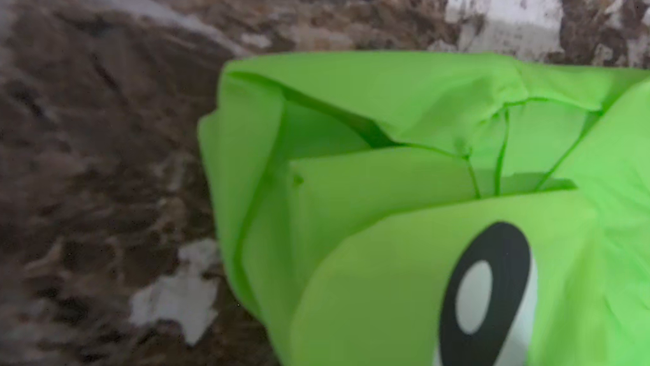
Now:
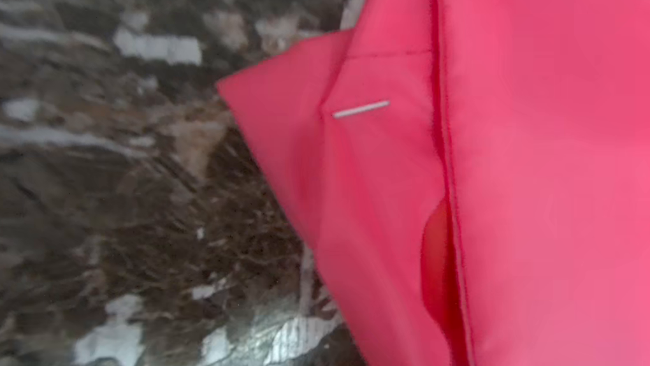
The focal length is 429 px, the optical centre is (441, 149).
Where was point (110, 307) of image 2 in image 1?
[184, 252]
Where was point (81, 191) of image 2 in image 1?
[174, 90]
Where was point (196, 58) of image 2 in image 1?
out of view
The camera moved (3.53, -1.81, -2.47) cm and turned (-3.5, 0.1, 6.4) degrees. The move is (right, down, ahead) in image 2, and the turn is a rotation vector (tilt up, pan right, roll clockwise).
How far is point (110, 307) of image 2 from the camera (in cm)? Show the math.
In image 1: (184, 252)
Lens distortion: small, but non-square pixels can throw off triangulation
Depth ≈ 10.5 cm
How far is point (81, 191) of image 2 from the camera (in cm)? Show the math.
In image 1: (174, 90)
Lens distortion: small
Without the rotation = (174, 90) rotated by (3.5, -0.1, -6.4) degrees = (164, 94)
Parallax in y = 94 − 191 = -97 px
Pixels from centre = 94 − 149 = -55 px
Depth = (focal length × move down − pixels from centre × move ahead) ÷ parallax = (429 × (-1.81) − (-55) × (-2.47)) ÷ (-97) = (-776.49 − 135.85) ÷ (-97) = -912.34 ÷ (-97) = 9.4 cm
